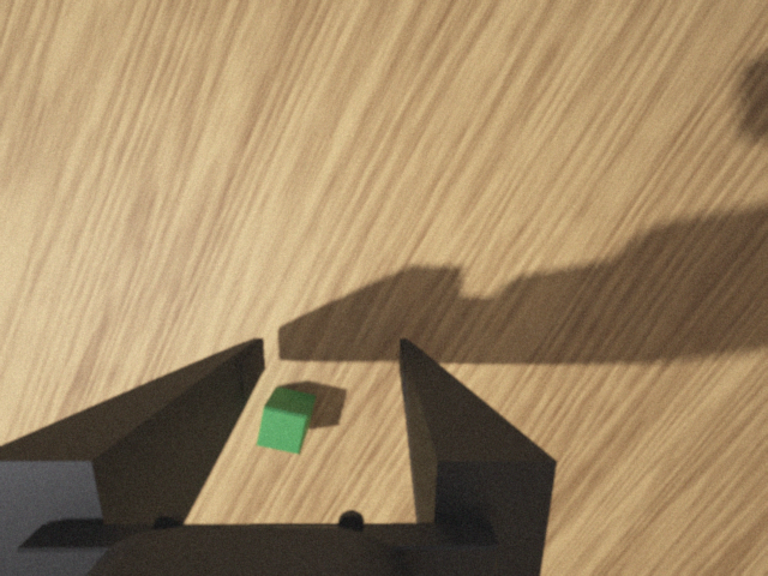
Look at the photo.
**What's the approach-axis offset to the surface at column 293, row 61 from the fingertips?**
12 mm

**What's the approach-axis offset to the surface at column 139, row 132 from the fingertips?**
13 mm

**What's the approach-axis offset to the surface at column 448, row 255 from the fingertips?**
9 mm

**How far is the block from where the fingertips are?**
37 mm

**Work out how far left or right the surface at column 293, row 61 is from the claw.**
left by 14 mm

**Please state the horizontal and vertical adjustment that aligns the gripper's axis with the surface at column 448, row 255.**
right by 57 mm, up by 48 mm

